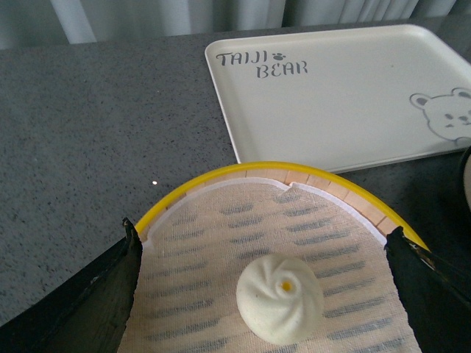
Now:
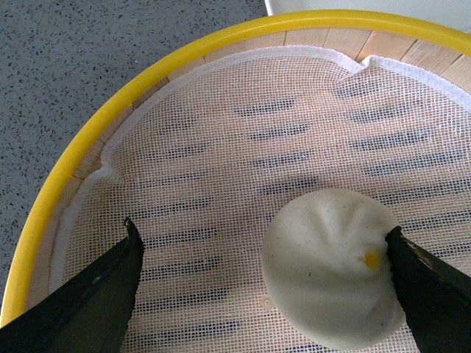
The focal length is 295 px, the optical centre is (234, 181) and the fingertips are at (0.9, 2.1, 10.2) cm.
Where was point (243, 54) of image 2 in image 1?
[225, 182]
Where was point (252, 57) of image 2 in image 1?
[230, 183]
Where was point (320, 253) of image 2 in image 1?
[261, 285]
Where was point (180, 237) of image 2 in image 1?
[188, 287]
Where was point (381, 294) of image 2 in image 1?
[293, 305]
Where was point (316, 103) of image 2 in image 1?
[267, 207]
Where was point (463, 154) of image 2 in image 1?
[349, 233]
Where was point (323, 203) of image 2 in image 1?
[266, 259]
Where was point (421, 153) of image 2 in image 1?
[327, 233]
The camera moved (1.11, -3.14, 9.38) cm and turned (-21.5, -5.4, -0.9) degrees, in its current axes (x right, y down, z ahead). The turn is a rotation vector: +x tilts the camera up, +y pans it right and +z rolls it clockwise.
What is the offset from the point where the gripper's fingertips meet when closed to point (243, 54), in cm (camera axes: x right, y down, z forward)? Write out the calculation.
In image 1: (225, 182)
Lens distortion: small
With the camera's turn undone = (225, 182) rotated by (21.5, 5.4, 0.9) degrees = (254, 66)
Parallax in y = 66 − 54 = 12 px
Pixels from centre = 66 − 181 = -115 px
Depth = (focal length × move down − pixels from centre × move ahead) ÷ parallax = (295 × (-3.14) − (-115) × 9.38) ÷ 12 = (-926.3 − (-1078.7)) ÷ 12 = 152.4 ÷ 12 = 12.7 cm
Right of the camera = (x − centre x) × depth ÷ focal length = (243 − 234) × 12.7 ÷ 295 = 0.4 cm
Down from the camera = (y − centre y) × depth ÷ focal length = (54 − 181) × 12.7 ÷ 295 = -5.5 cm
Offset = (right, down, depth) − fingertips = (0.4, -5.5, 12.7) − (0.9, 2.1, 10.2) = (-0.5, -7.6, 2.5) cm
Would closing now pinch that exact spot? no
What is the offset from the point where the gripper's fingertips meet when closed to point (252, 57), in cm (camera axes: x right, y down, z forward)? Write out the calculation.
In image 1: (230, 183)
Lens distortion: small, but the parallax is too slight for a reliable depth
Depth ≈ 12.4 cm
Right of the camera = (x − centre x) × depth ÷ focal length = (252 − 234) × 12.4 ÷ 295 = 0.8 cm
Down from the camera = (y − centre y) × depth ÷ focal length = (57 − 181) × 12.4 ÷ 295 = -5.2 cm
Offset = (right, down, depth) − fingertips = (0.8, -5.2, 12.4) − (0.9, 2.1, 10.2) = (-0.1, -7.3, 2.2) cm
Would closing now pinch that exact spot? no
